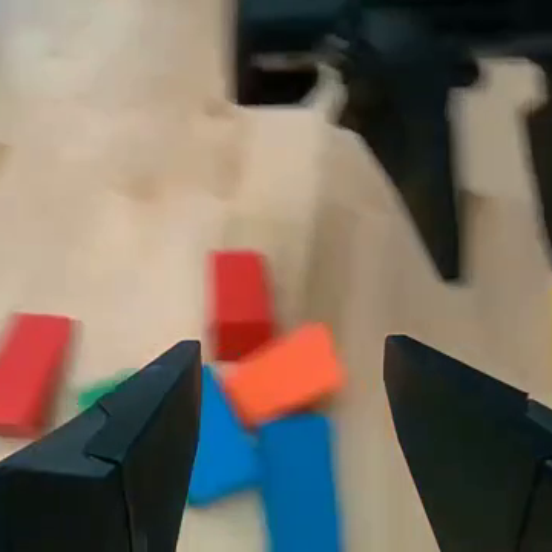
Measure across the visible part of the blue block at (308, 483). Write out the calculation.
Real span: about 2.9 cm
Endpoints: (263, 487), (333, 481)
Apparent span = sqrt((333 - 263)^2 + (487 - 481)^2) = 70 px
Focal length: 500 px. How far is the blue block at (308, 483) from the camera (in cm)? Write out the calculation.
Depth = focal length * real span / apparent span = 500 * 2.9 / 70 = 20.7 cm
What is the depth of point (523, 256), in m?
0.293
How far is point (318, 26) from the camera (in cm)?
14.7
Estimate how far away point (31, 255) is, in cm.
26.1
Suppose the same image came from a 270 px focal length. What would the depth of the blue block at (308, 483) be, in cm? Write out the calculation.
Depth = focal length * real span / apparent span = 270 * 2.9 / 70 = 11.2 cm
